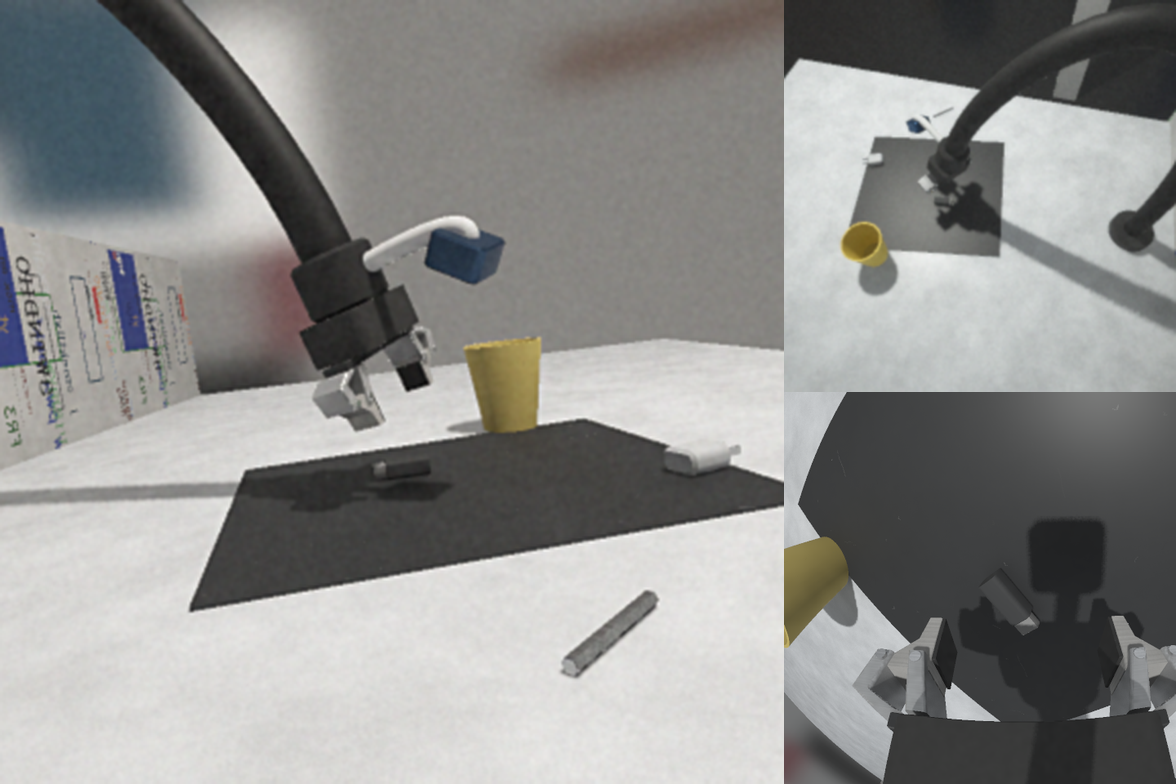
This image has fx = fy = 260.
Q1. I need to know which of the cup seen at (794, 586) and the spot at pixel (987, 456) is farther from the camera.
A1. the cup seen at (794, 586)

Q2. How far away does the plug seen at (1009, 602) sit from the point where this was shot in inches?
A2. 6.3 inches

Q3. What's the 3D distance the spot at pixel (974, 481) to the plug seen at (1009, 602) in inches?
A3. 3.0 inches

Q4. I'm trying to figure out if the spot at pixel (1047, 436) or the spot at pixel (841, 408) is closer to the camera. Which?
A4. the spot at pixel (1047, 436)

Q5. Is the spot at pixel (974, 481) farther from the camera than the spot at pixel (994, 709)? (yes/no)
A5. no

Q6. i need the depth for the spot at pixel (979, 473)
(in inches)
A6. 5.7 inches

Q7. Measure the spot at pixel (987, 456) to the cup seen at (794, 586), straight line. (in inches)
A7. 6.5 inches

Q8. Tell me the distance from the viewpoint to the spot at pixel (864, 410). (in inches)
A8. 5.9 inches

